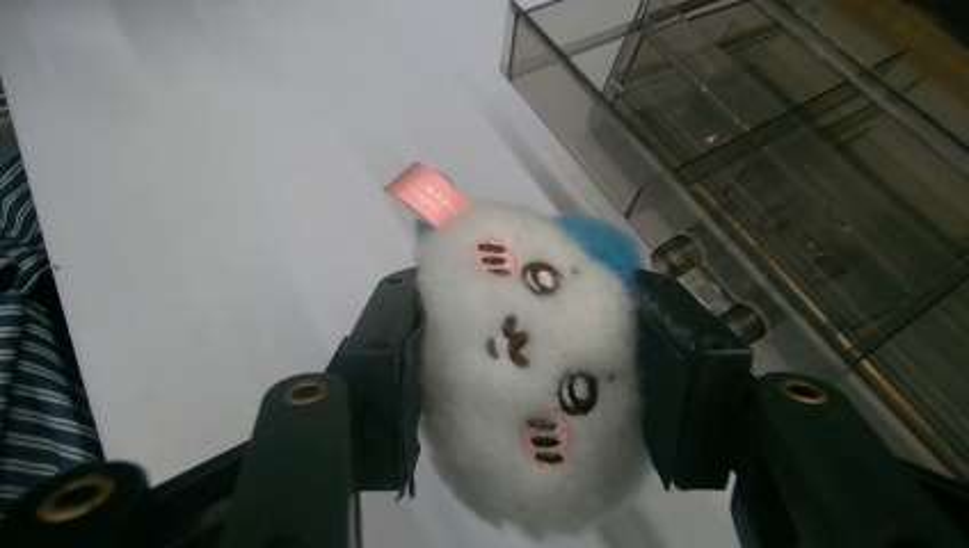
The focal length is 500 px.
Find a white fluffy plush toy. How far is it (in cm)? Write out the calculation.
Position in the image: (529, 393)
Edges: (421, 371), (631, 364)
Apparent size = √((631 - 421)² + (371 - 364)²) = 210 px
Real size ≈ 3.3 cm
Distance = focal length · real size / apparent size = 500 · 3.3 / 210 = 7.9 cm
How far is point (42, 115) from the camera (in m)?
0.237
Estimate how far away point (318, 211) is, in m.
0.231
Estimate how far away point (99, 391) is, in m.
0.182
